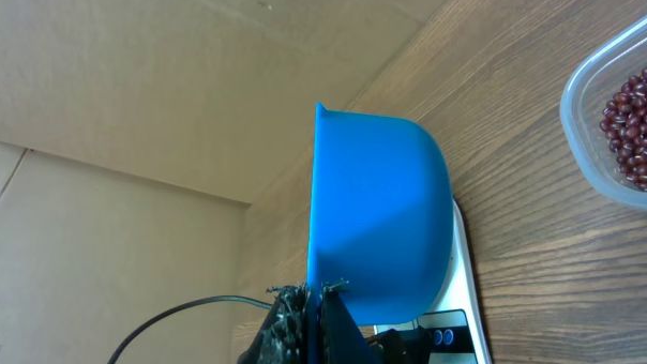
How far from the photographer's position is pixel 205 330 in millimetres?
949

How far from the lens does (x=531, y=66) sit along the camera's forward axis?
0.354 m

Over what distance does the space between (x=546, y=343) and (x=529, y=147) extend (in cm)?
17.4

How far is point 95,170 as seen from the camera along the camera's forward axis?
0.938 meters

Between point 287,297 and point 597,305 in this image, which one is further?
point 597,305

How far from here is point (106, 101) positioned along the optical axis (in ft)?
2.245

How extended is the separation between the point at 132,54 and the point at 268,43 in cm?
23.6

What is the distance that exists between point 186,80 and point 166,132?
0.187m

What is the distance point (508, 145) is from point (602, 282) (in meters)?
0.149

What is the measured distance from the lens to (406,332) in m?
0.347

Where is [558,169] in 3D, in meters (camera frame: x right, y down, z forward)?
(0.207, -0.011, 0.307)

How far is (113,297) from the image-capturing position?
0.858 m

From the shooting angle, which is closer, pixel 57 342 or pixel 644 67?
pixel 644 67

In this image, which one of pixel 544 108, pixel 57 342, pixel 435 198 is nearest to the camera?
pixel 435 198

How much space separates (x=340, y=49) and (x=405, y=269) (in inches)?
21.18

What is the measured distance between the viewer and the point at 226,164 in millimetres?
901

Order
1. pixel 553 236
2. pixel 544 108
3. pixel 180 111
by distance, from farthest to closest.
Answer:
pixel 180 111 → pixel 544 108 → pixel 553 236

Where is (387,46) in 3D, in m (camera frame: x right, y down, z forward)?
(0.105, -0.225, 0.574)

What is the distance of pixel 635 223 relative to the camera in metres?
0.252

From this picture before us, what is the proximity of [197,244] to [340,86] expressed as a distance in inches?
25.53

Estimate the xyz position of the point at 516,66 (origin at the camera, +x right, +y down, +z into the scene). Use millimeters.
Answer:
(205, -122, 369)

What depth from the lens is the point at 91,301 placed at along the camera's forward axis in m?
0.831

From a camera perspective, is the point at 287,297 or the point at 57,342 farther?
the point at 57,342
